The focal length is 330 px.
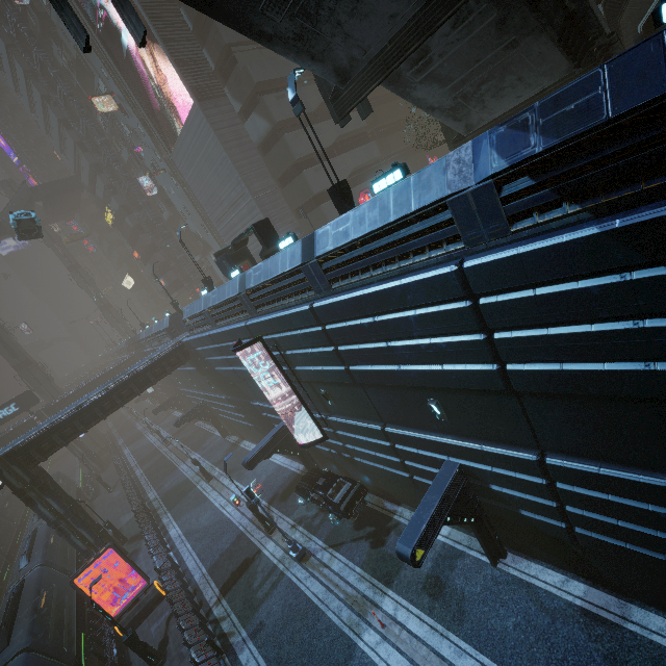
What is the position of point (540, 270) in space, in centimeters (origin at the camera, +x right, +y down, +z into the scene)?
(398, -121, 638)

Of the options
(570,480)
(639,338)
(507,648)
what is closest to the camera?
(639,338)

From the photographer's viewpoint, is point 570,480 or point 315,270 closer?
point 570,480

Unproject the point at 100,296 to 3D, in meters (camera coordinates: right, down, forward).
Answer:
(-46.23, -7.34, 66.19)

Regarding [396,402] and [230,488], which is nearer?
[396,402]

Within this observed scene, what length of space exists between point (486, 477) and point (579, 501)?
8.57 ft

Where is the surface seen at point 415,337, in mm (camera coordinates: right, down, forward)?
(2457, 139, 9891)

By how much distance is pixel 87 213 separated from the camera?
65.8 meters

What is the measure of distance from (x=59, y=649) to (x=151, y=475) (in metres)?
21.2

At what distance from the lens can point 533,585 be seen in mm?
11773

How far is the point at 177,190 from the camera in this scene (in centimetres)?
3972

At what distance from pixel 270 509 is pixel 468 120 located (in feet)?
80.5

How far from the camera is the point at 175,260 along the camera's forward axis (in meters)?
49.3

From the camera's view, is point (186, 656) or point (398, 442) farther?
point (186, 656)

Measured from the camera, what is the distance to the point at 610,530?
896cm

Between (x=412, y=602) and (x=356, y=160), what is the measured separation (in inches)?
1273

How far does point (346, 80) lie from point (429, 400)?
34.0 ft

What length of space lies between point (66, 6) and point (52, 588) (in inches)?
1174

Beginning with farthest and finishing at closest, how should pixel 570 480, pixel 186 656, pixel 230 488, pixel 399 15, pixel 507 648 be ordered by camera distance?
pixel 230 488 → pixel 186 656 → pixel 507 648 → pixel 570 480 → pixel 399 15

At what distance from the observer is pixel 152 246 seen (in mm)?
48938

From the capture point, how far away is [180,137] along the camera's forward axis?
30688mm

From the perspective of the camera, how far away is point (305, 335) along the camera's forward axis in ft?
44.7

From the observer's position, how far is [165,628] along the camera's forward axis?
18281 mm
